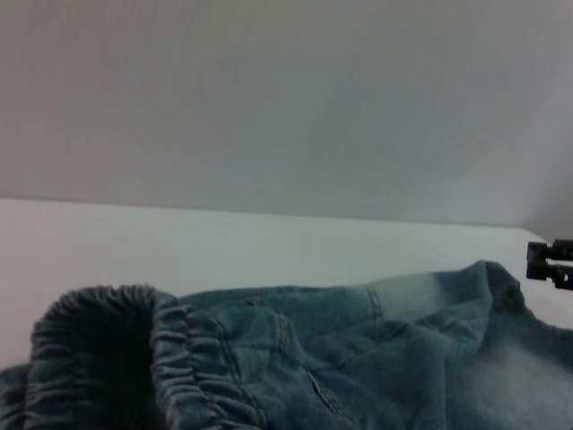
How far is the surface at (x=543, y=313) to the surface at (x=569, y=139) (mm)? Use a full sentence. The direct distance between the surface at (x=543, y=313) and the surface at (x=569, y=139) works out to 285 millimetres.
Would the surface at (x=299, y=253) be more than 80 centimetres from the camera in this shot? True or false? false
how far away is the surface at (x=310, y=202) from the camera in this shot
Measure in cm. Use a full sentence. In camera coordinates, the surface at (x=310, y=202) has a depth of 54.7 centimetres.
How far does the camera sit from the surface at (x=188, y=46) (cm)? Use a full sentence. Along the camera's viewing axis, the surface at (x=188, y=46) is 36.9 centimetres out.
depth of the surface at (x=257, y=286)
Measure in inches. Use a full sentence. The distance between the lens and the surface at (x=257, y=286) is 16.6 inches.
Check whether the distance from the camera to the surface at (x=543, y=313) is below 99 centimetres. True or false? true
